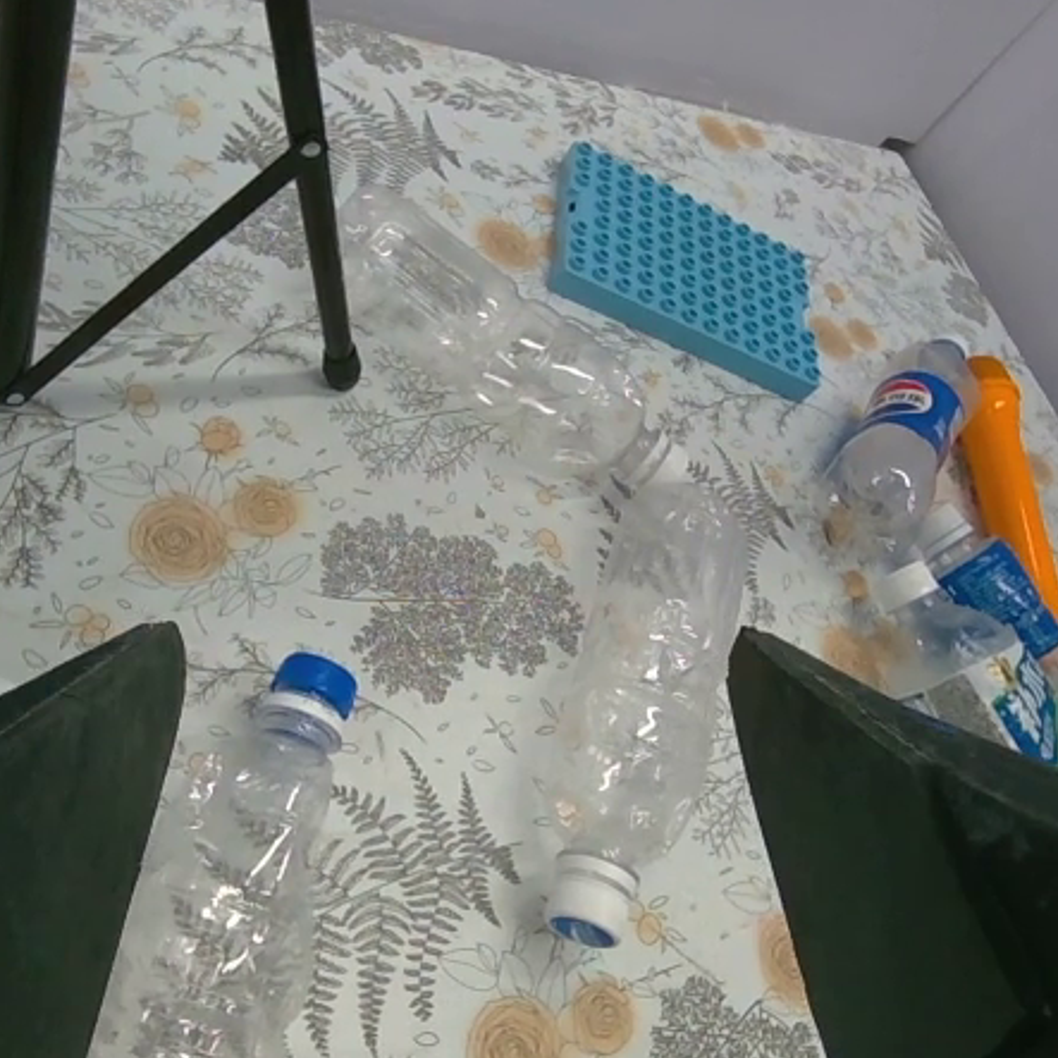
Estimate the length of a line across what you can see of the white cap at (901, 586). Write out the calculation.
Real size ≈ 3.2 cm
Edges: (875, 598), (932, 573)
Size in pixels = √((932 − 875)² + (598 − 573)²) = 62 px
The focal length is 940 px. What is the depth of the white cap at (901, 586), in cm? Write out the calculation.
Depth = focal length × real size ÷ size in pixels = 940 × 3.2 ÷ 62 = 48.5 cm
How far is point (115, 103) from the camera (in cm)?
48.2
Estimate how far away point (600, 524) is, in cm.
48.9
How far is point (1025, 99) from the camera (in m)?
0.817
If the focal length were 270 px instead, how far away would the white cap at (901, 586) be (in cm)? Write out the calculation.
Depth = focal length × real size ÷ size in pixels = 270 × 3.2 ÷ 62 = 13.9 cm
